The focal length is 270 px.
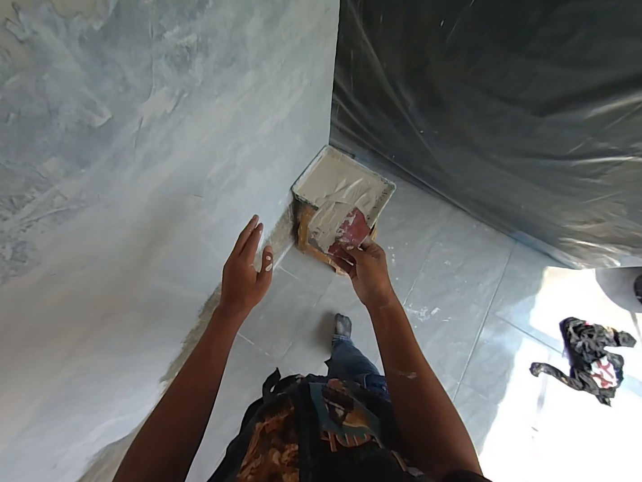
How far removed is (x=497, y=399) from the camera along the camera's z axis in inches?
49.87

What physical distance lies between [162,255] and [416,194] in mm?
1375

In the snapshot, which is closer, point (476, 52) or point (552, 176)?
point (476, 52)

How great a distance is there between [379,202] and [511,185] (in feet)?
2.00

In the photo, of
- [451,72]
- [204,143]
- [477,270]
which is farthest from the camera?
[477,270]

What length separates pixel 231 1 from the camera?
44.2cm

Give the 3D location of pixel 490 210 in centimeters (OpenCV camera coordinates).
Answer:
(89.9, -16.4, 144.4)

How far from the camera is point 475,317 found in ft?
4.57

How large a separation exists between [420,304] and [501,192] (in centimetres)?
65.9

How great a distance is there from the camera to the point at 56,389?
567 mm

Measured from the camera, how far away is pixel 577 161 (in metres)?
0.92

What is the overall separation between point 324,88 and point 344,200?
16.42 inches

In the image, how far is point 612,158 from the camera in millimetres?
844

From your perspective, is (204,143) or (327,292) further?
(327,292)

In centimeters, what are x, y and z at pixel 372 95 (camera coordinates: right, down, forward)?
(22.3, -62.3, 116.7)

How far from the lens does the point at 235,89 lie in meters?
0.55

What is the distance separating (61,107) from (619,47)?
1.04 m

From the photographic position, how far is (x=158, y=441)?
34.0cm

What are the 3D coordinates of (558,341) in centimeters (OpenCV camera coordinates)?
(117.6, 49.8, 134.7)

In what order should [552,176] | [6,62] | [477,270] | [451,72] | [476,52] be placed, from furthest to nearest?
[477,270], [552,176], [451,72], [476,52], [6,62]

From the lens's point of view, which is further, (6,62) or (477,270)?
(477,270)

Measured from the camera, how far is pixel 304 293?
4.772 ft

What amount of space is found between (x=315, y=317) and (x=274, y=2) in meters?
1.23
